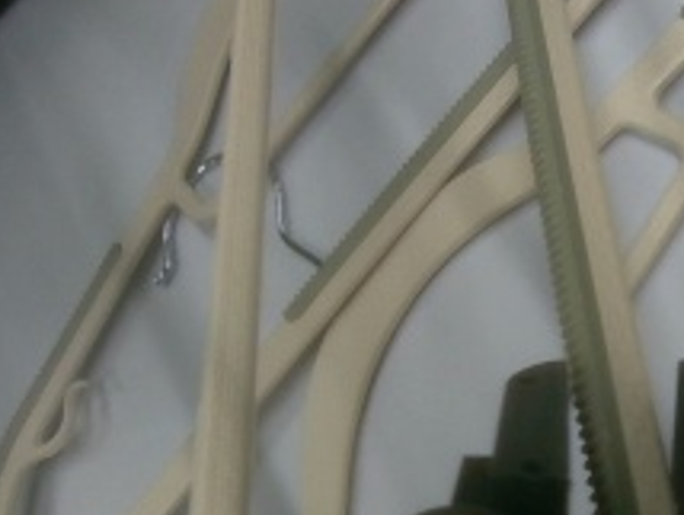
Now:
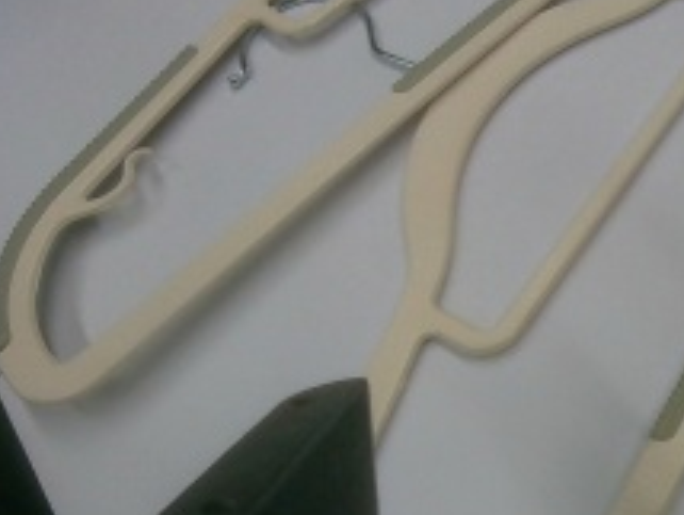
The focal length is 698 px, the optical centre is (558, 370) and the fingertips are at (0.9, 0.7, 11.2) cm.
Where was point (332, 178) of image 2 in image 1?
[238, 420]
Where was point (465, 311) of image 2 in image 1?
out of view
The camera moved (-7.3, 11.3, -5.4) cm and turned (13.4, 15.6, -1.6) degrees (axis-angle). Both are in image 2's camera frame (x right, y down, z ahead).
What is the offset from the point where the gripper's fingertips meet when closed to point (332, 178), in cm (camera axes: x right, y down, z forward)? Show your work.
Match in image 1: (238, 420)
Lens distortion: small
Corrected for the turn = (238, 420) rotated by (-13.4, -15.6, 1.6) degrees = (-63, 604)
Disparity in y = 604 - 178 = 426 px
Pixels from centre = 604 - 370 = 234 px
Depth = (focal length * move down - pixels from centre * move ahead) / disparity = (698 * 11.3 - 234 * (-5.4)) / 426 = (7887.4 - (-1263.6)) / 426 = 9151 / 426 = 21.5 cm
Right of the camera = (x - centre x) * depth / focal length = (332 - 558) * 21.5 / 698 = -7.0 cm
Down from the camera = (y - centre y) * depth / focal length = (178 - 370) * 21.5 / 698 = -5.9 cm
From the fingertips = (right, down, depth) - fingertips = (-7.0, -5.9, 21.5) - (0.9, 0.7, 11.2) = (-7.9, -6.6, 10.3) cm
Between the fingers? no
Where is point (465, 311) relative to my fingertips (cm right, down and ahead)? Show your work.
Match in image 1: out of view, so can't triangulate
Depth ~ 19.5 cm
Right of the camera = (x - centre x) * depth / focal length = (465 - 558) * 19.5 / 698 = -2.6 cm
Down from the camera = (y - centre y) * depth / focal length = (311 - 370) * 19.5 / 698 = -1.6 cm
From the fingertips = (right, down, depth) - fingertips = (-2.6, -1.6, 19.5) - (0.9, 0.7, 11.2) = (-3.5, -2.3, 8.3) cm
Between the fingers? no
